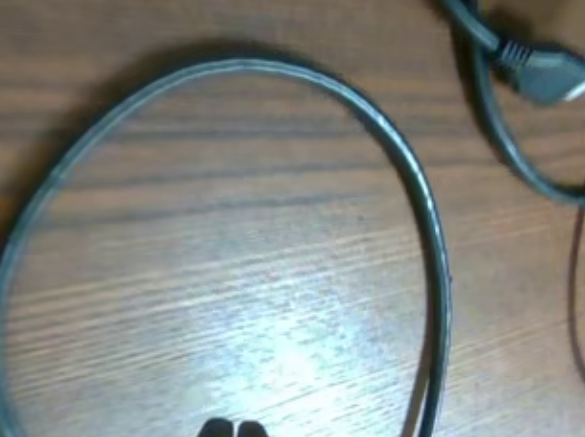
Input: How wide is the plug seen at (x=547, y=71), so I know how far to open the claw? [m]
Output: I'd say 0.020 metres.
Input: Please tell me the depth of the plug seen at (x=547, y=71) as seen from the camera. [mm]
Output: 204 millimetres from the camera.
